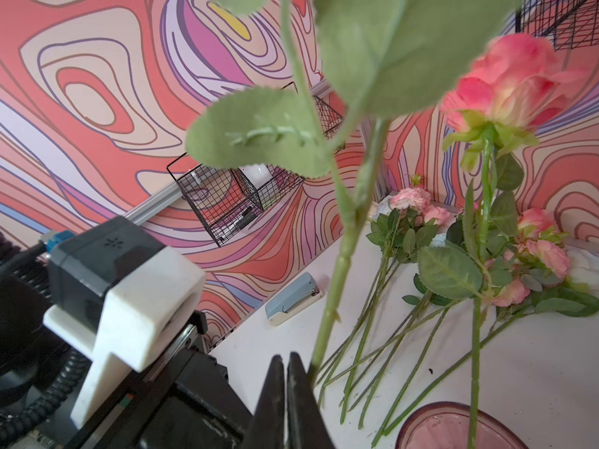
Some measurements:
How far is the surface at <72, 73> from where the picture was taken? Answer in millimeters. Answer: Estimated at 418 mm.
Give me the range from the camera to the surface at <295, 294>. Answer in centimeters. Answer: The surface at <295, 294> sits about 61.6 cm away.
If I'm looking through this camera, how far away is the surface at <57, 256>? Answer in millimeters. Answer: Close to 88 mm.
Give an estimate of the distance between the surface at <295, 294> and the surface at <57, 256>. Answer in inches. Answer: Just about 21.8 in.
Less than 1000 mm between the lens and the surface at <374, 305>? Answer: yep
